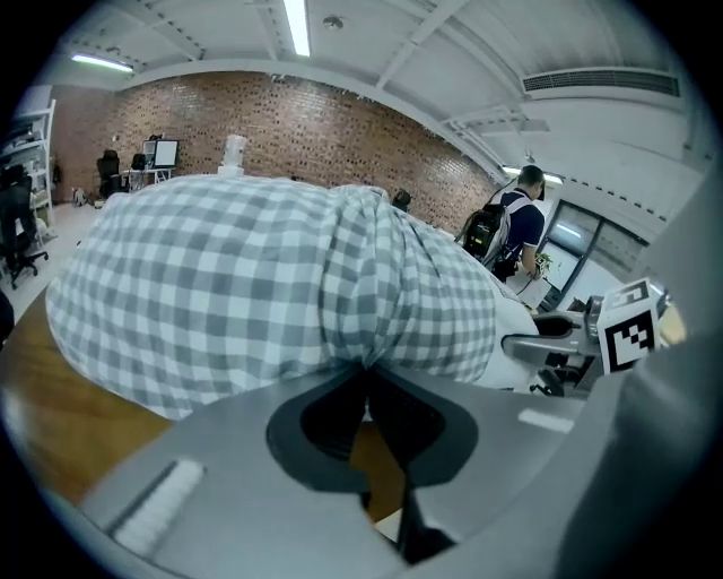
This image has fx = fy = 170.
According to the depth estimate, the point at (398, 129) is 8.0 feet from the camera.
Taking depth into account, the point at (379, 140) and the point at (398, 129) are 1.5 feet apart.
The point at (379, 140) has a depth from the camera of 8.1 feet.
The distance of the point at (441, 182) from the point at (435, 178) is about 0.6 feet.
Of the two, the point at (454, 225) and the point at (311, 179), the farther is the point at (454, 225).
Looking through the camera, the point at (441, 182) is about 10.4 feet away.
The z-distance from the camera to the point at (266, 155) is 6.9 feet.
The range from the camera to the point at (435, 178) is 10.1 feet.
